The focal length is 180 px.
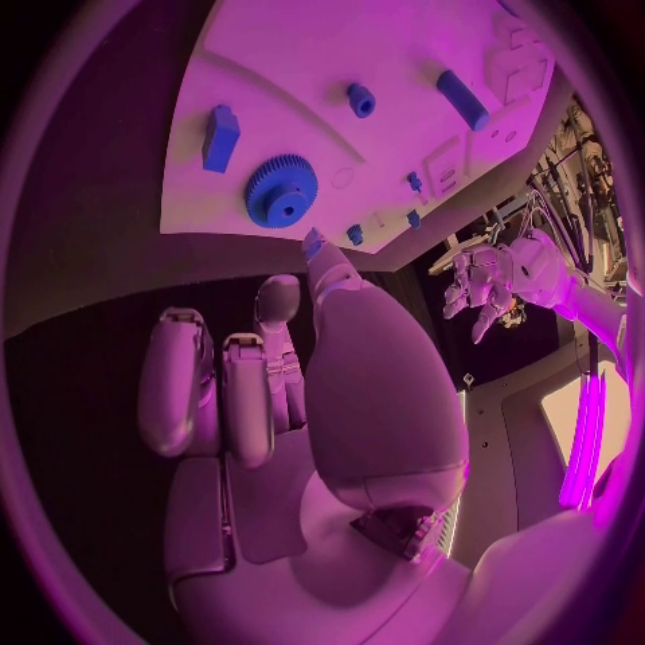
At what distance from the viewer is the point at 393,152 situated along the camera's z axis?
0.138 metres

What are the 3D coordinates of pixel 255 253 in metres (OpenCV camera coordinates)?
(-0.074, -0.067, 0.206)

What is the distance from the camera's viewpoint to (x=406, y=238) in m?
0.394

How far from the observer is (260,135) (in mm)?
87

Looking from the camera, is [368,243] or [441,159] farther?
[368,243]

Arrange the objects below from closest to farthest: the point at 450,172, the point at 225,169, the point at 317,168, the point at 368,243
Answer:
the point at 225,169 < the point at 317,168 < the point at 450,172 < the point at 368,243

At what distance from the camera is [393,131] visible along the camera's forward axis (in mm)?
112

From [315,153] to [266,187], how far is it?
0.142ft

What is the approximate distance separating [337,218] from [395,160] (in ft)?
0.291

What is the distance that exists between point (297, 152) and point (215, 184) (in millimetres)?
62

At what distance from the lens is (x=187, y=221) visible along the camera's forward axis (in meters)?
0.113

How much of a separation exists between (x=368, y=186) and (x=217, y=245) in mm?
169

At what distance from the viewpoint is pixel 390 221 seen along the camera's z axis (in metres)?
0.275

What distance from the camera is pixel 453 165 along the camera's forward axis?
164mm

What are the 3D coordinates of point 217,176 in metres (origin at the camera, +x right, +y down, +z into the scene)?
(-0.068, -0.080, 0.097)

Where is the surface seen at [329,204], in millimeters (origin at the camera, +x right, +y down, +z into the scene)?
(13, -103, 182)

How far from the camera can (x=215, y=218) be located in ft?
0.421

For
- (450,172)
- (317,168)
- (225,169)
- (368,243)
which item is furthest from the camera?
(368,243)

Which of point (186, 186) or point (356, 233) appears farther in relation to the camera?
point (356, 233)

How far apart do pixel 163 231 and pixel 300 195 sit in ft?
0.370

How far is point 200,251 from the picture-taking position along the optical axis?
0.498 feet

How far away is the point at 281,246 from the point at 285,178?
0.107 metres

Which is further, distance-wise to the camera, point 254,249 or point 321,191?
point 254,249
